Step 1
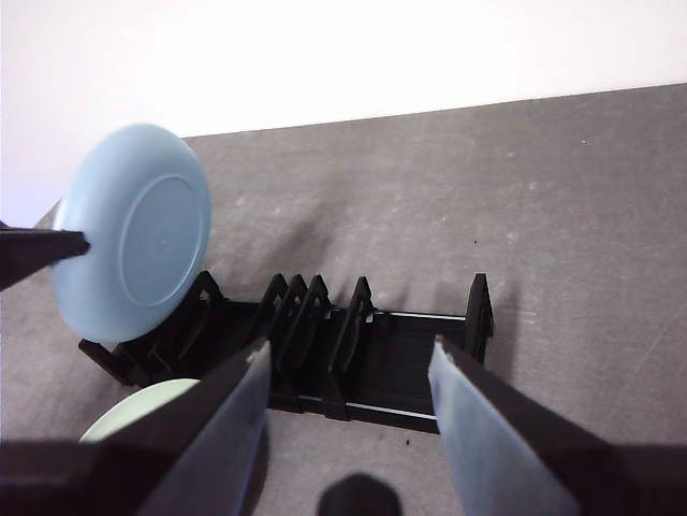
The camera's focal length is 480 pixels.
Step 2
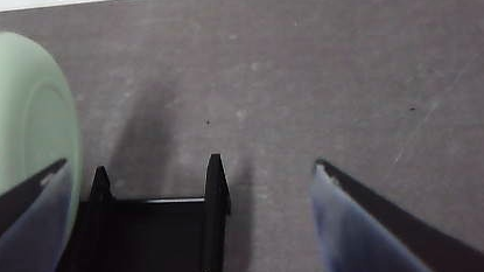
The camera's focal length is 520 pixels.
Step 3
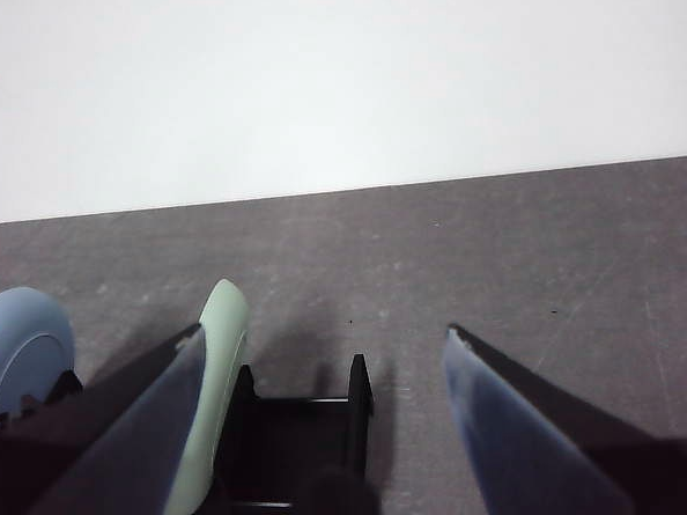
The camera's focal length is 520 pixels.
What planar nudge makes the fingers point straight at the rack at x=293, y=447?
Left: 0.031 m / down: 0.296 m
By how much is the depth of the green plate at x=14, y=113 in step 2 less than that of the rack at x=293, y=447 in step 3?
0.121 m
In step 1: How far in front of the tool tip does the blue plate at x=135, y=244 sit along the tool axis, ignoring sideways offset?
0.262 m
